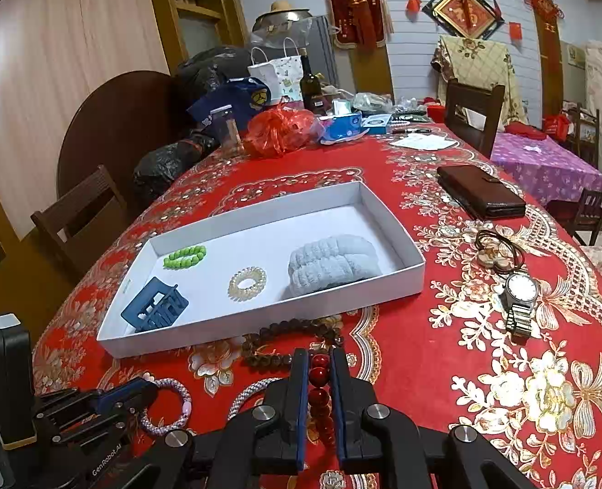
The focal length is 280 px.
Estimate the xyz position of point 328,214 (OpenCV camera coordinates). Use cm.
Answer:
(3.8, -4.2, 39.5)

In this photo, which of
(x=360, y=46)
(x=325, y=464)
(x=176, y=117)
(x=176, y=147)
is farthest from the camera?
(x=360, y=46)

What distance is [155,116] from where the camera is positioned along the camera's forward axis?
1262 mm

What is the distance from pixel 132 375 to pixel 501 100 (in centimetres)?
91.1

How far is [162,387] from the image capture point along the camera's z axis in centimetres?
20.7

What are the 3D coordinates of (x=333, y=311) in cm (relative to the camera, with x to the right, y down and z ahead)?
(2.7, 5.7, 23.5)

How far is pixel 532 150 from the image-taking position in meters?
1.496

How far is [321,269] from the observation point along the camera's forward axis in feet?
0.750

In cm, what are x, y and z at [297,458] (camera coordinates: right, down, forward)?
(-0.1, 5.2, 5.5)

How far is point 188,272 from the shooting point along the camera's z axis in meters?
0.350

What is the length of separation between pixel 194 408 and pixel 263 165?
616mm

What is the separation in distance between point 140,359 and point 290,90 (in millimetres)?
1128

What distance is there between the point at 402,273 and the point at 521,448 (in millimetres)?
167

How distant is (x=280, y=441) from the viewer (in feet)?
0.200

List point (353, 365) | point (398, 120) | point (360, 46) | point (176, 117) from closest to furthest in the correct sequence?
point (353, 365) → point (398, 120) → point (176, 117) → point (360, 46)

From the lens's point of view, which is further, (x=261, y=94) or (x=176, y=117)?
(x=176, y=117)

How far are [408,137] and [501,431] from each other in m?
0.733

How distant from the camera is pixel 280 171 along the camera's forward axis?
2.044 ft

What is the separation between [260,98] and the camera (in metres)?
0.911

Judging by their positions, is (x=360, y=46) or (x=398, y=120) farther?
(x=360, y=46)

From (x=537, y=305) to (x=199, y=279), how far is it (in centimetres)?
37.2

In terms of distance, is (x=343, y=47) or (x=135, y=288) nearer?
(x=135, y=288)

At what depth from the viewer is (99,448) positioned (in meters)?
0.103
